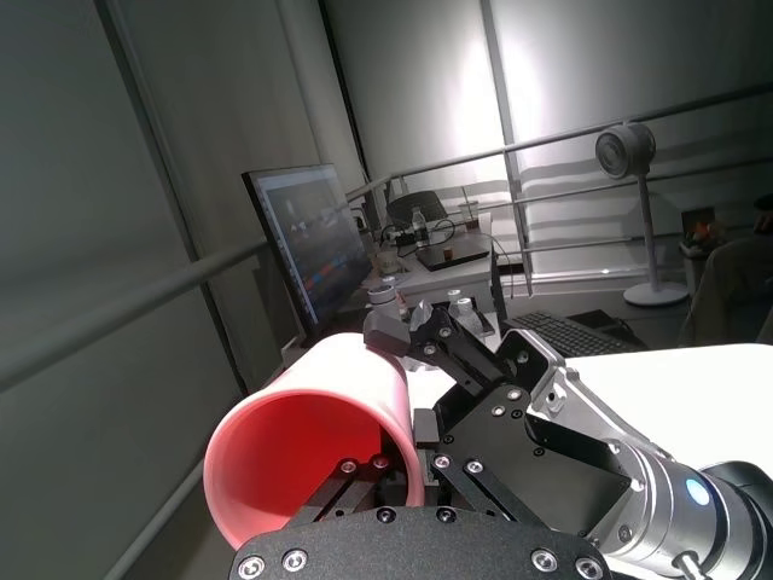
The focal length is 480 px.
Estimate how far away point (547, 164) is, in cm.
290.9
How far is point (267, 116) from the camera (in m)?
1.86
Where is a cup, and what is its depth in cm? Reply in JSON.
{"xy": [326, 411], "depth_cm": 20.9}
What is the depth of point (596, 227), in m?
2.96
